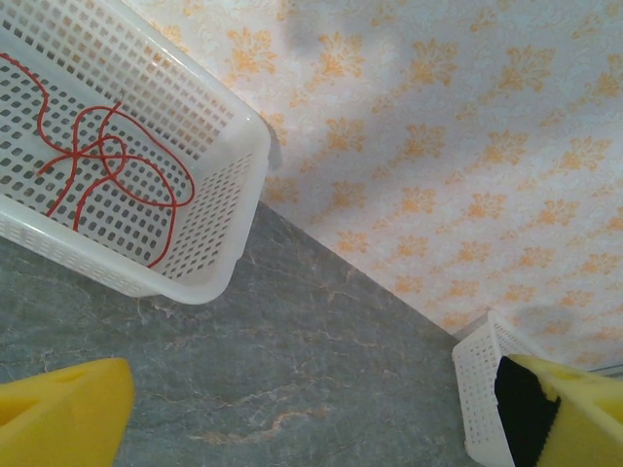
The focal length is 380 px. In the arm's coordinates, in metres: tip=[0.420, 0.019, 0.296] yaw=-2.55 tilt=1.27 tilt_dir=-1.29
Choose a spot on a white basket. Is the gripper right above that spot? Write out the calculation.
White basket: pixel (93, 53)
Going straight down, the gripper lands: below the image
Offset right in the image ≈ -0.104 m
Offset up in the image ≈ 0.370 m
Image right, in the arm's axes = (cos(yaw), sin(yaw)) = (cos(-2.55), sin(-2.55)) = (-0.830, -0.558)
Image up, in the arm's axes = (-sin(yaw), cos(yaw)) = (0.558, -0.830)
Move = offset right · image right + offset up · image up = -0.104 · (-0.830, -0.558) + 0.370 · (0.558, -0.830) = (0.293, -0.249) m
New position = tip + move = (0.420, 0.019) + (0.293, -0.249) = (0.713, -0.230) m
Length of the move = √(0.293² + (-0.249)²) = 0.385 m
Lined up (within 0.02 m)? 0.385 ≥ 0.02, so no
